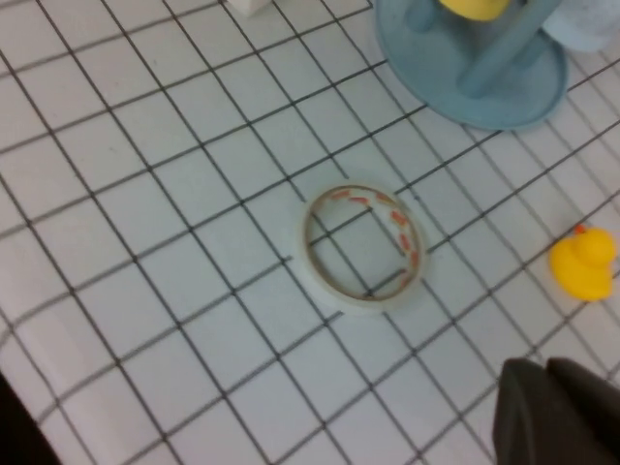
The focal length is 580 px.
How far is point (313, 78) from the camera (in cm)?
42.5
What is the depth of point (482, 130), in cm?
45.5
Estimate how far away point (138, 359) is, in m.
0.324
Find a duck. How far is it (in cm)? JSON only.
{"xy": [582, 257], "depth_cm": 40.6}
